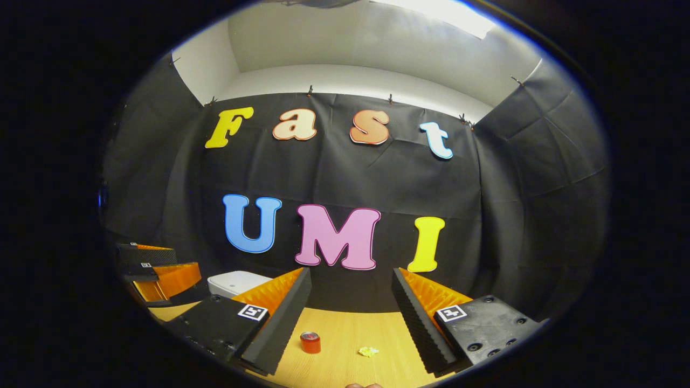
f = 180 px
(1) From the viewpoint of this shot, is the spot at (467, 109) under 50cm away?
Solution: no
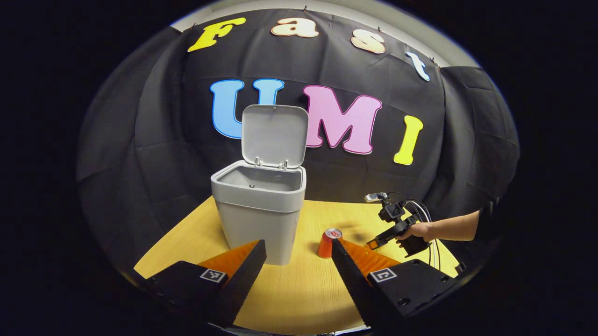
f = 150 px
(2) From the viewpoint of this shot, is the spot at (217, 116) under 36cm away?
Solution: no
